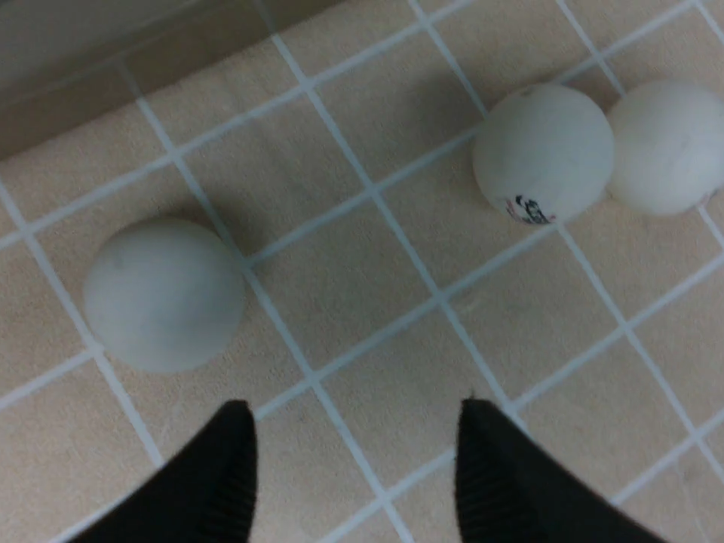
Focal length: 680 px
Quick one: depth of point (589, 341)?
21.3 cm

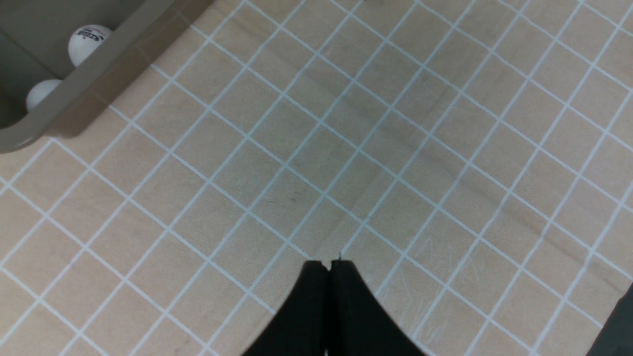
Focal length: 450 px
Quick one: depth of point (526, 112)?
37.7 cm

